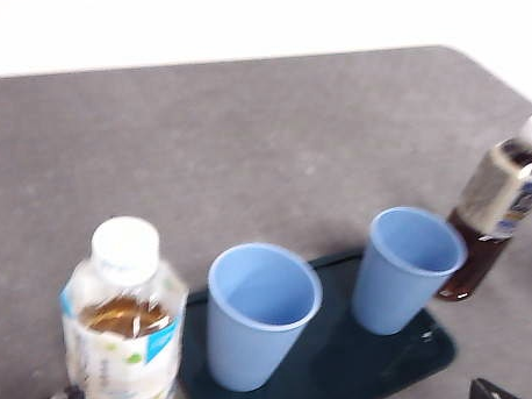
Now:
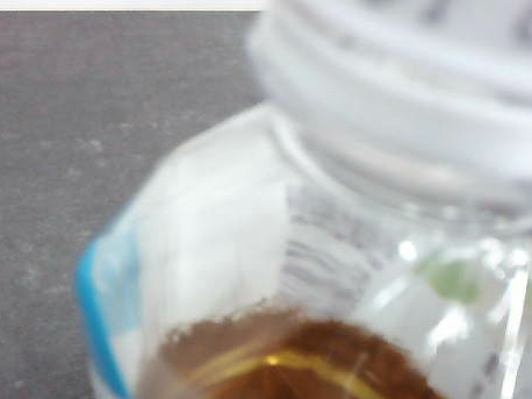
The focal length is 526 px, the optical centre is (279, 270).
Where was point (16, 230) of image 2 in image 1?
out of view
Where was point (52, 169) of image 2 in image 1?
[4, 209]
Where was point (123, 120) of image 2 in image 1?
[47, 168]
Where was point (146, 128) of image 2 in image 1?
[63, 174]
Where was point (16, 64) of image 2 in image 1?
out of view
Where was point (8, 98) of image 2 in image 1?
out of view
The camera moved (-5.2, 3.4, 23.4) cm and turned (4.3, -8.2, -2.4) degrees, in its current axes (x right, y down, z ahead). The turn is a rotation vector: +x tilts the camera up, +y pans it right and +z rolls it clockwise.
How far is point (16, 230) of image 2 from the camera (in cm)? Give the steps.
Match in image 1: out of view, so can't triangulate
Depth by eye ≈ 28.9 cm
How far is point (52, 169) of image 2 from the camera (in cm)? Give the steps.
Match in image 1: (4, 209)
Lens distortion: small
Without the rotation = (4, 209) rotated by (-4.3, 8.2, 2.4) degrees = (97, 242)
Parallax in y = 242 − 169 = 73 px
Pixels from centre = 242 − 270 = -28 px
Depth = (focal length × move down − pixels from centre × move ahead) / parallax = (526 × 3.4 − (-28) × 23.4) / 73 = (1788.4 − (-655.2)) / 73 = 2443.6 / 73 = 33.5 cm
